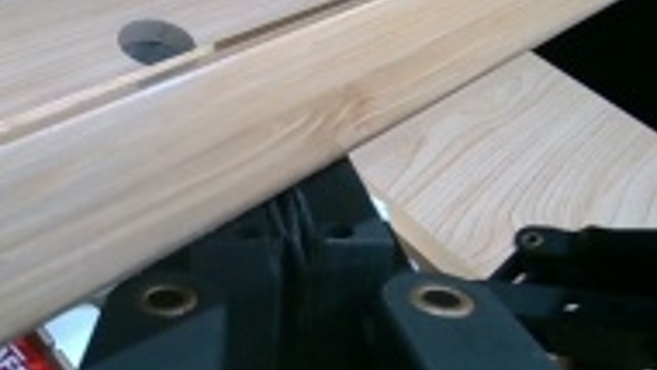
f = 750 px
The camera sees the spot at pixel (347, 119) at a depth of 0.084 m.
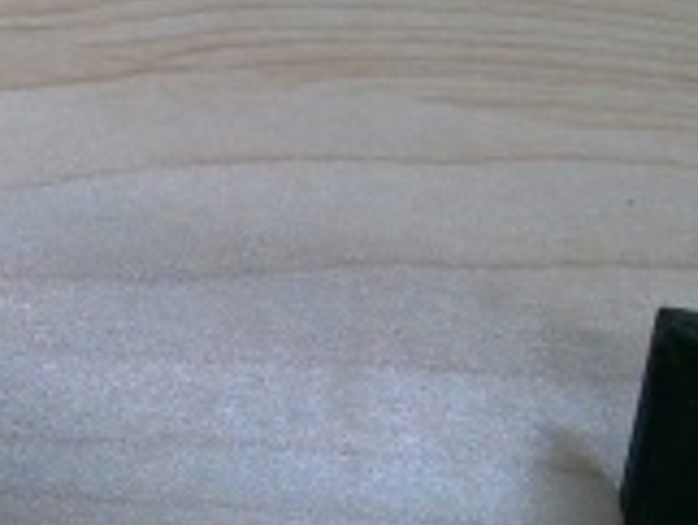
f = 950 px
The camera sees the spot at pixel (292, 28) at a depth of 0.137 m.
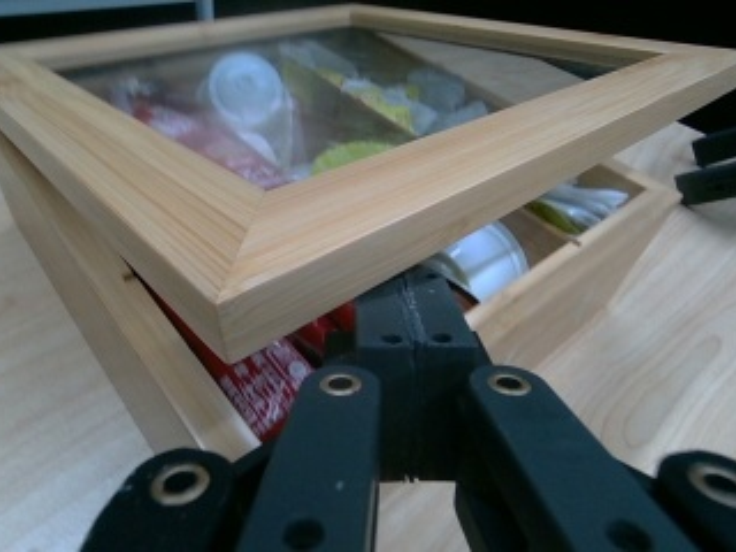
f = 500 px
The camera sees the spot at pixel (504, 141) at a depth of 0.124 m.
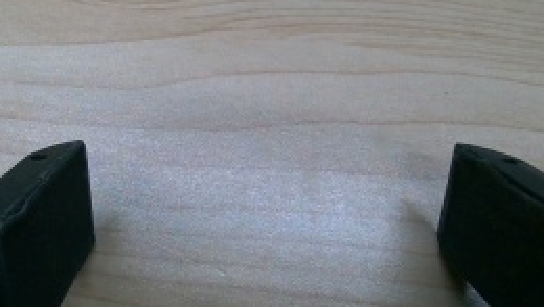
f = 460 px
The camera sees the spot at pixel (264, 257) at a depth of 0.100 m.
